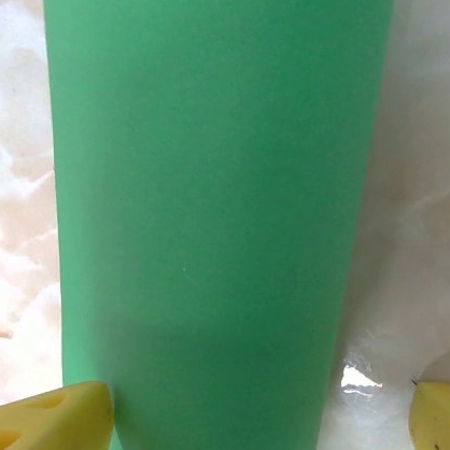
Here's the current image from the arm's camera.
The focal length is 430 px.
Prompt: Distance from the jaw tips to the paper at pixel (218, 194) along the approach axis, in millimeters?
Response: 7 millimeters

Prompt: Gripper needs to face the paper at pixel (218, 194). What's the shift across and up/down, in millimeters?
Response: left 9 millimeters, up 46 millimeters

